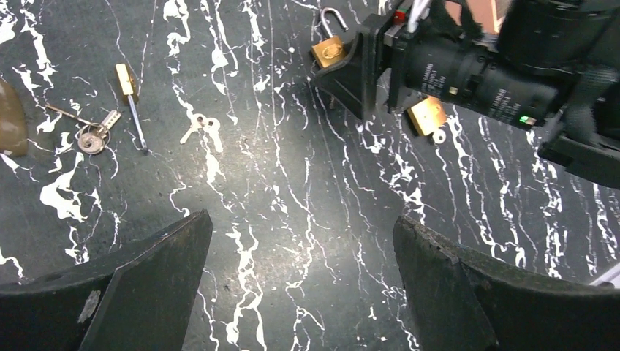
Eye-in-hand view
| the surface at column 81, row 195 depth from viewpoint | 0.267 meters |
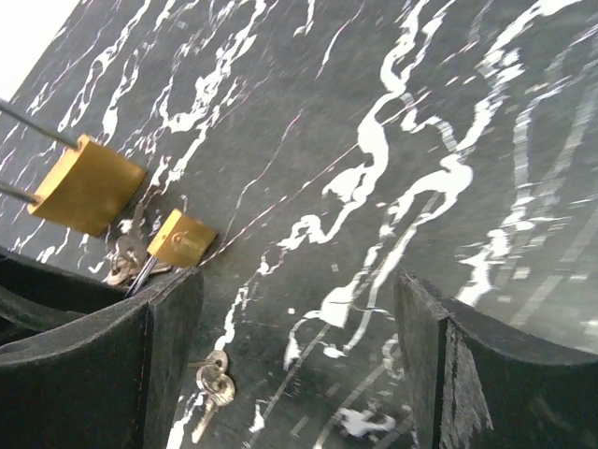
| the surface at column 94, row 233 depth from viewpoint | 0.277 meters |
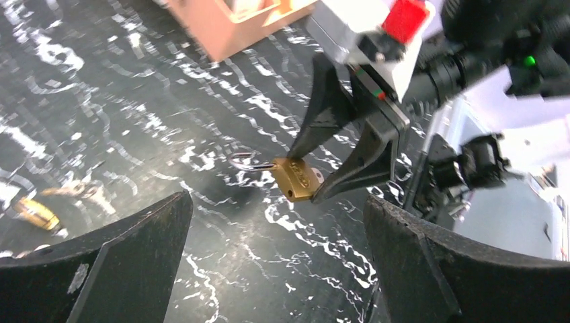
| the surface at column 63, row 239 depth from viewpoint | 0.284 meters |
